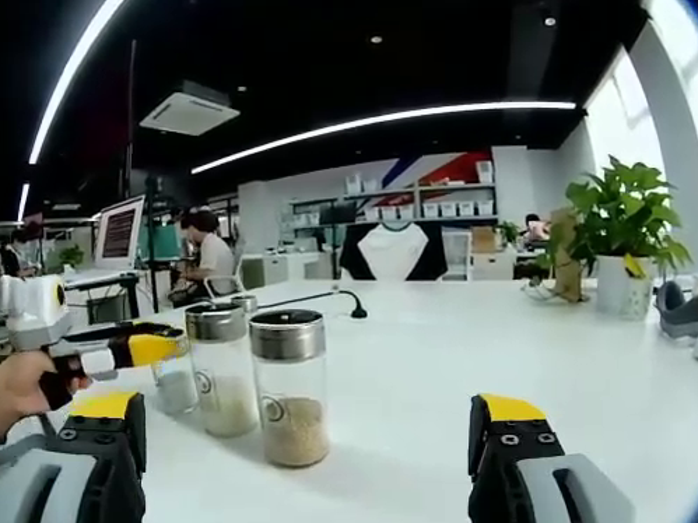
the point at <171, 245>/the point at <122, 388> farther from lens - The point at <171, 245>
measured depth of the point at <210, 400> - 22 cm
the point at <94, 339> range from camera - 21 cm
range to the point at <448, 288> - 98 cm
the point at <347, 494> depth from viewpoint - 16 cm
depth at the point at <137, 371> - 33 cm
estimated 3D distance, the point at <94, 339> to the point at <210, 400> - 15 cm
